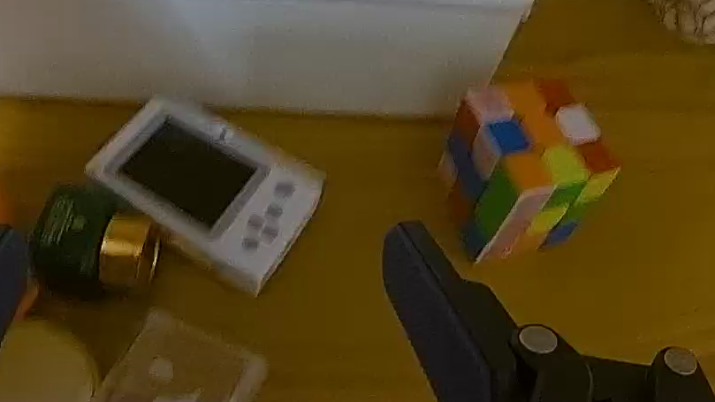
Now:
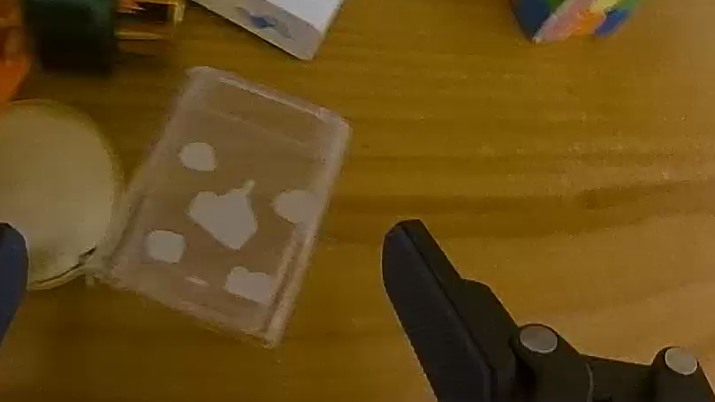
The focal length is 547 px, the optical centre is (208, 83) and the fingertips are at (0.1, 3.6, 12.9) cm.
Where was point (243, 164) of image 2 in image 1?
[194, 377]
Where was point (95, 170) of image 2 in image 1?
[78, 374]
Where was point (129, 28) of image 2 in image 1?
[109, 274]
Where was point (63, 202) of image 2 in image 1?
[51, 394]
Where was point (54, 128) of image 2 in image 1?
[49, 341]
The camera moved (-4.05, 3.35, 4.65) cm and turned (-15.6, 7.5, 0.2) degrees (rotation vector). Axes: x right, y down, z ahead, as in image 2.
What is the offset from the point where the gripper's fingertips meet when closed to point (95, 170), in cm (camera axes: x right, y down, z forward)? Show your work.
In image 1: (78, 374)
Lens distortion: too large to triangulate
Depth by eye ≈ 13.8 cm
Right of the camera = (x - centre x) * depth / focal length = (95 - 208) * 13.8 / 547 = -2.9 cm
Down from the camera = (y - centre y) * depth / focal length = (170 - 83) * 13.8 / 547 = 2.2 cm
Offset = (right, down, depth) - fingertips = (-2.9, 2.2, 13.8) - (0.1, 3.6, 12.9) = (-3.0, -1.4, 0.9) cm
Would the fingertips close on that exact spot? maybe
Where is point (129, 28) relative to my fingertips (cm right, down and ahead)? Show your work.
In image 1: (109, 274)
Lens distortion: too large to triangulate
Depth by eye ≈ 15.2 cm
Right of the camera = (x - centre x) * depth / focal length = (129 - 208) * 15.2 / 547 = -2.2 cm
Down from the camera = (y - centre y) * depth / focal length = (28 - 83) * 15.2 / 547 = -1.5 cm
Offset = (right, down, depth) - fingertips = (-2.2, -1.5, 15.2) - (0.1, 3.6, 12.9) = (-2.3, -5.1, 2.3) cm
Would the fingertips close on that exact spot? no
